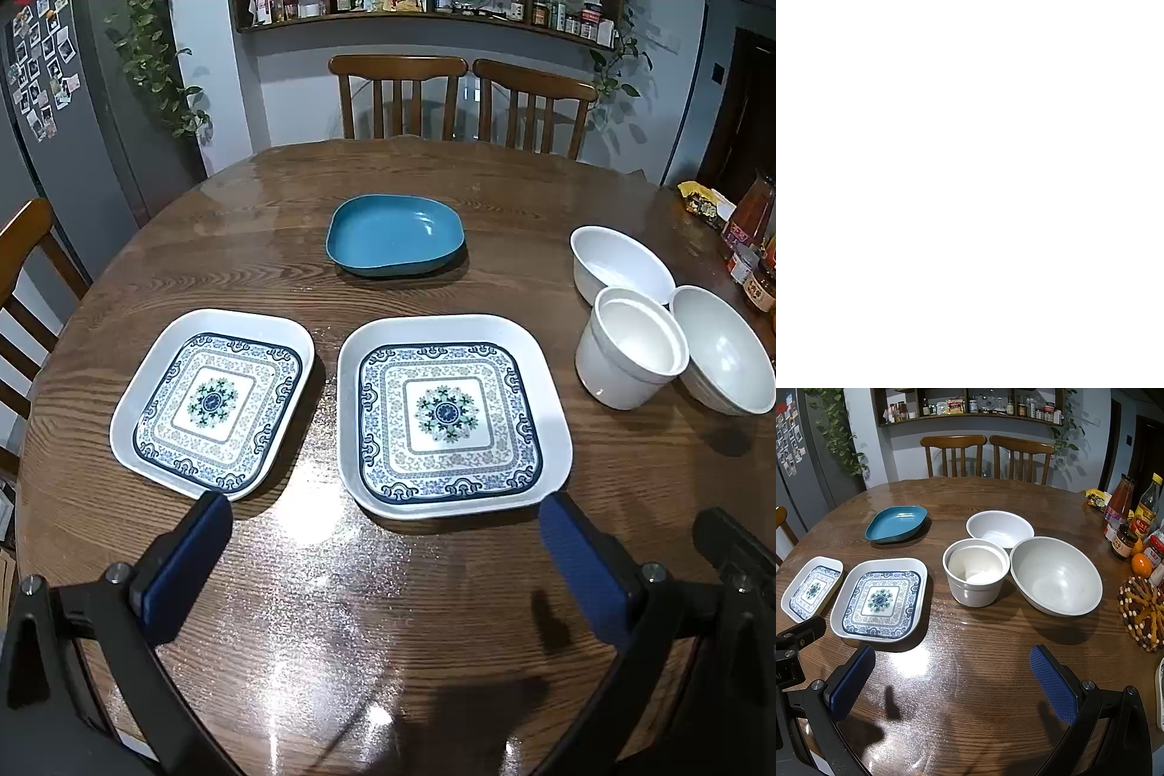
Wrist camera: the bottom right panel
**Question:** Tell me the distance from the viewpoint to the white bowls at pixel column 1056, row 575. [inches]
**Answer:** 10.4 inches.

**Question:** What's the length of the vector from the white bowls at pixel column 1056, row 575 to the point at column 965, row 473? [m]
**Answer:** 1.070 meters or so.

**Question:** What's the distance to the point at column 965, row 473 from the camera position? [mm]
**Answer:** 1056 millimeters from the camera.

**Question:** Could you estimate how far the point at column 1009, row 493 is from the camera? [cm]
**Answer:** I'd estimate 48.1 centimeters.

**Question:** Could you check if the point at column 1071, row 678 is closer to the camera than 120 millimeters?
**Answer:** Yes

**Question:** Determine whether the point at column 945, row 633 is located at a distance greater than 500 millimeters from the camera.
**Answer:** No

